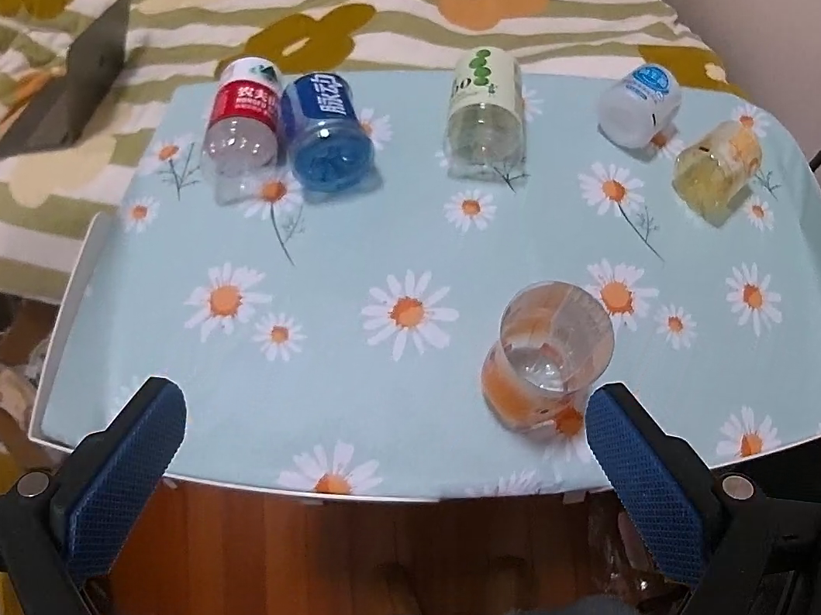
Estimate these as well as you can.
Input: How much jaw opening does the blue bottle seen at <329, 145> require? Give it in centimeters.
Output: Roughly 5.6 cm.
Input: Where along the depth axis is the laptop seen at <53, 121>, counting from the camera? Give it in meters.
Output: Roughly 0.751 m.
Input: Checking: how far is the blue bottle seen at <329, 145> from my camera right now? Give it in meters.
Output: Roughly 0.342 m.
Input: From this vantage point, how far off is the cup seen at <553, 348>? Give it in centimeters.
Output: Roughly 29.4 cm.
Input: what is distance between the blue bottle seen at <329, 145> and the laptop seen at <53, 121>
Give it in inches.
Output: Roughly 29.9 in.
